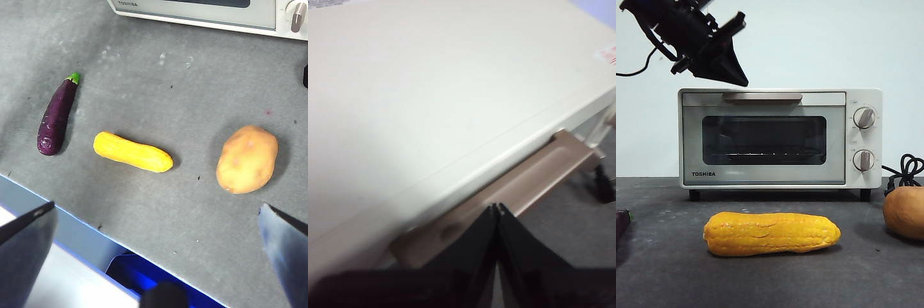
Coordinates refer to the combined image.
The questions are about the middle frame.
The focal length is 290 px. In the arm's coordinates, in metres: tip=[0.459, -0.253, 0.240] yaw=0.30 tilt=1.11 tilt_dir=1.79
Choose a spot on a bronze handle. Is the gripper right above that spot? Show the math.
Bronze handle: pixel (543, 174)
Going straight down, the gripper lands at: (493, 240)
Offset right in the picture: about 0.033 m
Offset up in the picture: about 0.053 m
Picture right, in the arm's axes = (cos(yaw), sin(yaw)) = (cos(0.30), sin(0.30)) = (0.955, 0.296)
Picture up, in the arm's axes = (-sin(yaw), cos(yaw)) = (-0.296, 0.955)
Move = offset right * picture right + offset up * picture up = 0.033 * (0.955, 0.296) + 0.053 * (-0.296, 0.955) = (0.016, 0.060) m
New position = tip + move = (0.459, -0.253) + (0.016, 0.060) = (0.475, -0.193) m
Distance to move = sqrt(0.016^2 + 0.060^2) = 0.062 m
Lined up (within 0.02 m)? 0.062 >= 0.02, so no
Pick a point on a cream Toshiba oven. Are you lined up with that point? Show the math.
Cream Toshiba oven: pixel (415, 96)
Going straight down, the gripper lands at: (493, 240)
Offset right in the picture: about -0.051 m
Offset up in the picture: about 0.087 m
Picture right, in the arm's axes = (cos(yaw), sin(yaw)) = (cos(0.30), sin(0.30)) = (0.955, 0.296)
Picture up, in the arm's axes = (-sin(yaw), cos(yaw)) = (-0.296, 0.955)
Move = offset right * picture right + offset up * picture up = -0.051 * (0.955, 0.296) + 0.087 * (-0.296, 0.955) = (-0.074, 0.068) m
New position = tip + move = (0.459, -0.253) + (-0.074, 0.068) = (0.385, -0.185) m
Distance to move = sqrt((-0.074)^2 + 0.068^2) = 0.100 m
Lined up (within 0.02 m)? 0.100 >= 0.02, so no
